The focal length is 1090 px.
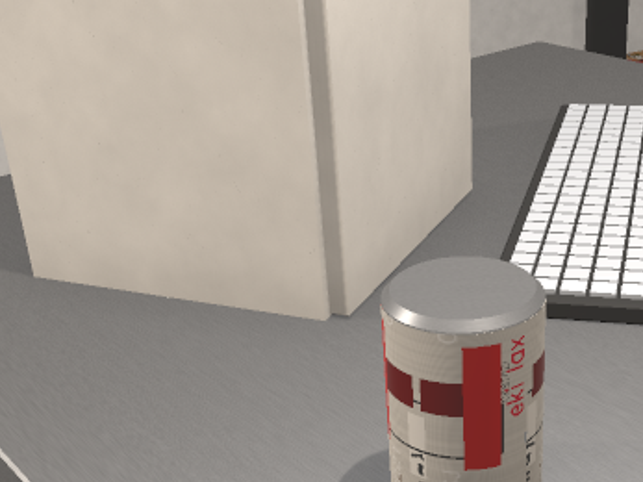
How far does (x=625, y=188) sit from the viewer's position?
840mm

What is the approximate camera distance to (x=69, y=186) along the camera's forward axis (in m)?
0.758

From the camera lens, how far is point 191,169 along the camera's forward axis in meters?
0.707

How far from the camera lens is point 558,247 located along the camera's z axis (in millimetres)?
744

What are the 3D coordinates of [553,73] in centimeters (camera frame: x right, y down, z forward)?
(26.1, -18.8, 122.9)

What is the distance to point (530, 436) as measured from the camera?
1.593 feet

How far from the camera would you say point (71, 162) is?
74.9cm

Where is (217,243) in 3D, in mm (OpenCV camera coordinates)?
(-67, 2, 721)

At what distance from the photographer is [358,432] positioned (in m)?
0.580

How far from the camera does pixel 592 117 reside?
101.1 centimetres

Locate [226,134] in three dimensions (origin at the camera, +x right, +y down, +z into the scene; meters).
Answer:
(-0.057, -0.065, 0.684)

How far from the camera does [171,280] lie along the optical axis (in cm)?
75.1
